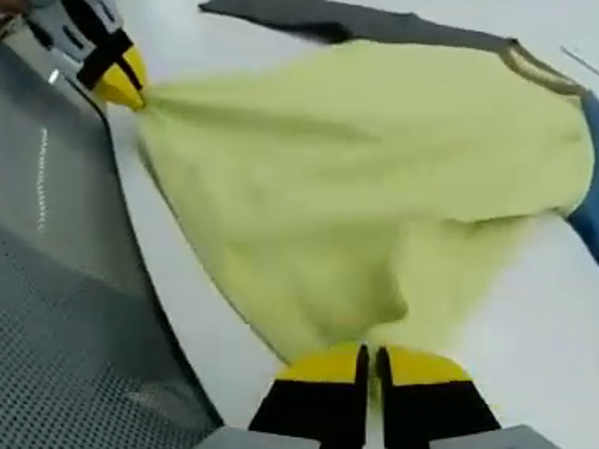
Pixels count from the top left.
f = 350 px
Camera distance of point <107, 167>?
=> 0.297 m
Quick one: depth of the garment at <350, 183>?
=> 0.239 m
Please determine how far apart the garment at <350, 183> and point <415, 177> are.
=> 0.047 m
How far do you reckon point <298, 69> is from point <335, 253>?
=> 0.212 m
What's the camera's distance to point <455, 348>?
=> 0.176 m
Give the range difference of point <298, 69> relative to point <431, 333>.
=> 0.155 m
What's the distance from my viewpoint to point <431, 228>?
=> 0.209 m
